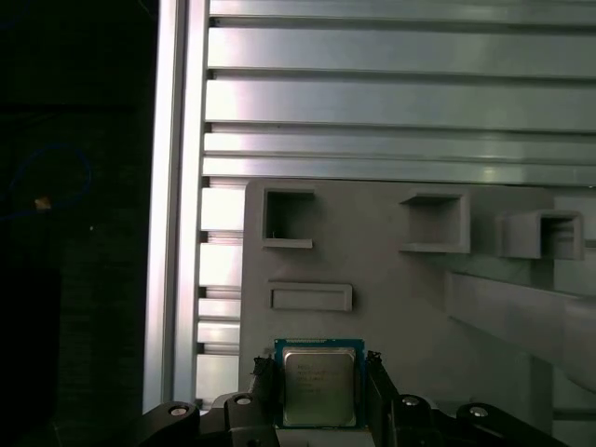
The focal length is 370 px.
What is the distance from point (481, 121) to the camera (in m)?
0.27

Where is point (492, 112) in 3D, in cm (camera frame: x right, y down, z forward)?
(14.2, -8.5, 26.7)

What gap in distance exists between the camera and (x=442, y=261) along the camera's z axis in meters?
0.26

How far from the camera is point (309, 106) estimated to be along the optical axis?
26.9 cm

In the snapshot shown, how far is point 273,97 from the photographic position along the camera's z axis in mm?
269

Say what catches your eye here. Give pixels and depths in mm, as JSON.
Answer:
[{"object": "grey tray", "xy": [419, 308], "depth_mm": 256}, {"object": "cpu", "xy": [318, 392], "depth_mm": 147}]

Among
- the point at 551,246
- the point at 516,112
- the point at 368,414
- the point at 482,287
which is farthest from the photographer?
the point at 516,112

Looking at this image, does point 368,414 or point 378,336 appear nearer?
point 368,414

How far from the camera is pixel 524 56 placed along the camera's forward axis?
268mm

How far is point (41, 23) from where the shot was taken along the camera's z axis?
46.22 inches

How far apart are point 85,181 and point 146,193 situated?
200 millimetres

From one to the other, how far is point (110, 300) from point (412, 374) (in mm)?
1106

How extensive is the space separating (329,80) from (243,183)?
0.325 ft

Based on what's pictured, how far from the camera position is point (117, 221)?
45.15 inches

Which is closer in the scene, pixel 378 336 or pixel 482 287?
pixel 482 287

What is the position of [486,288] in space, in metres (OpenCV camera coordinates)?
(0.105, 0.034, 0.205)

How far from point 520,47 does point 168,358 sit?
0.34 m

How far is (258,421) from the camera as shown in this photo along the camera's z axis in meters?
0.10
